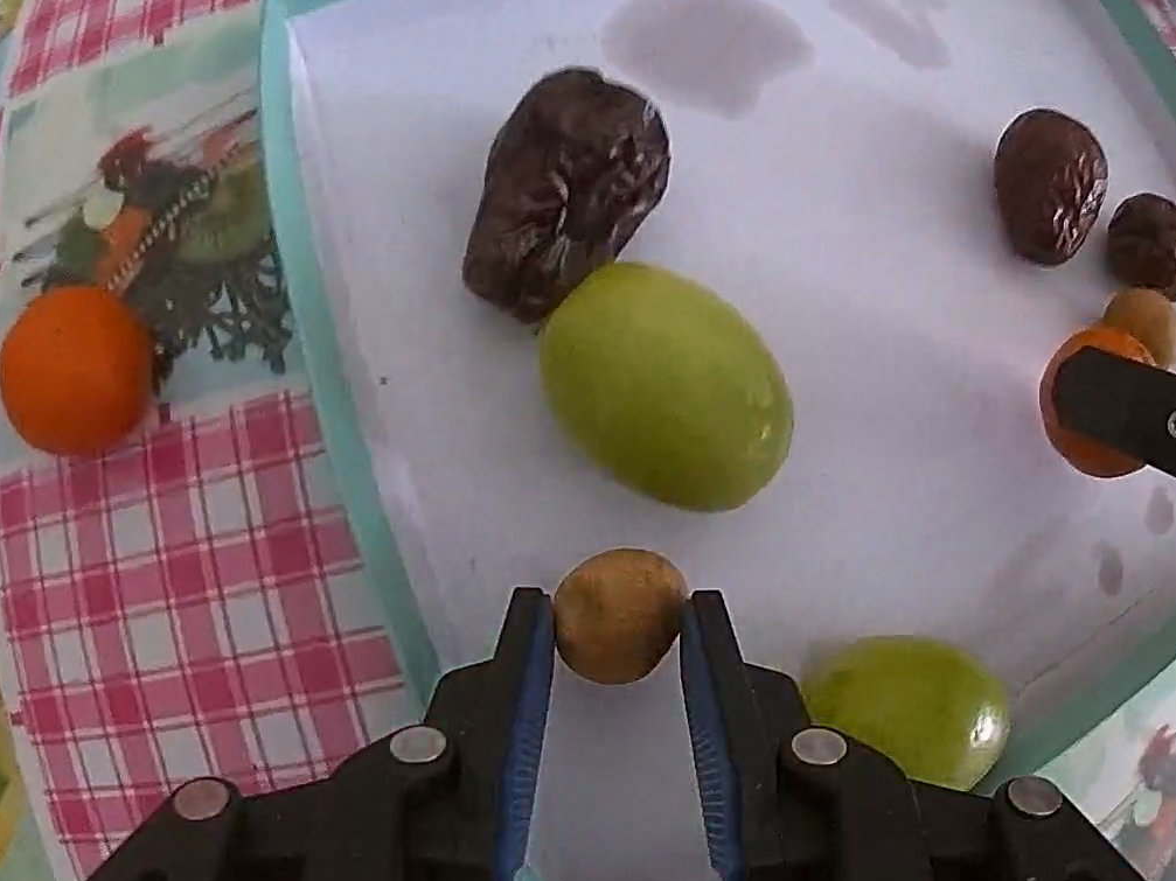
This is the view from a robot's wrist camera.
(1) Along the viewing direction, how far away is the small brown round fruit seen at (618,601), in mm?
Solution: Somewhere near 121 mm.
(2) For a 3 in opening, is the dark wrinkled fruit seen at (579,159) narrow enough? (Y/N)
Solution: Y.
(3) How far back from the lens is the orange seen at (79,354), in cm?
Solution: Estimated at 12.2 cm.
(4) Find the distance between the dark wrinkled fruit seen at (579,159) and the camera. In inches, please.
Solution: Depth: 5.4 in.
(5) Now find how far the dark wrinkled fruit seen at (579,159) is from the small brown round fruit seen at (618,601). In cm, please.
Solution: My estimate is 8.5 cm.
